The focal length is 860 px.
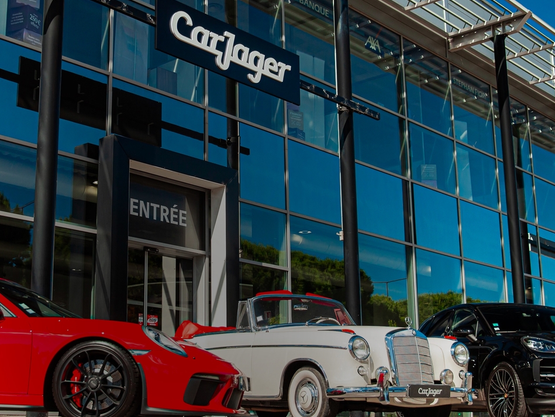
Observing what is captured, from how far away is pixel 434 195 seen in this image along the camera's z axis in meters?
22.6

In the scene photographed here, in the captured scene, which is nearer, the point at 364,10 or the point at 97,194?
the point at 97,194

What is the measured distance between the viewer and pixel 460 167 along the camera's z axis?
948 inches

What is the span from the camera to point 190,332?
413 inches

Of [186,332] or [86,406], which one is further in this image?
[186,332]

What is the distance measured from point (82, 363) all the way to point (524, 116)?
24533 mm

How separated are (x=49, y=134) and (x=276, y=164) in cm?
833

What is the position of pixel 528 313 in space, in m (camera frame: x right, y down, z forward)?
(3.30, 1.38, 11.69)

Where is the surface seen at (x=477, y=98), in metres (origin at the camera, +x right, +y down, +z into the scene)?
(5.88, -3.25, 25.99)

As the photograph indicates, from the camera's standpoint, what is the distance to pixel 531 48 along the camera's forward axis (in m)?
25.4

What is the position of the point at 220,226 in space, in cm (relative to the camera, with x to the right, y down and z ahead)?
(-105, 33, 1556)

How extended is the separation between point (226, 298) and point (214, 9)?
5.90 metres

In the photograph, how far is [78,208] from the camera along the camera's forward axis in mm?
13258

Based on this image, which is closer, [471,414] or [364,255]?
[364,255]

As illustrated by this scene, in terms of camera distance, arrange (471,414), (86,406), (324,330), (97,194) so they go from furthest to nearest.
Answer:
(471,414), (97,194), (324,330), (86,406)

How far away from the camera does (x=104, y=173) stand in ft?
44.1

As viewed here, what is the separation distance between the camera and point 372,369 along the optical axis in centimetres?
871

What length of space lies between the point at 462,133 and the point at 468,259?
369cm

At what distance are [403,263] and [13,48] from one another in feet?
37.1

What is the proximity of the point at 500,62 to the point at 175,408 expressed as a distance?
708 inches

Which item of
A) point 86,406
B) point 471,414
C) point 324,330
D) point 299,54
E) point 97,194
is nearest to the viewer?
point 86,406

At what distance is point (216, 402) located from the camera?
22.2 ft

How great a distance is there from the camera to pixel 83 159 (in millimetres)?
13467
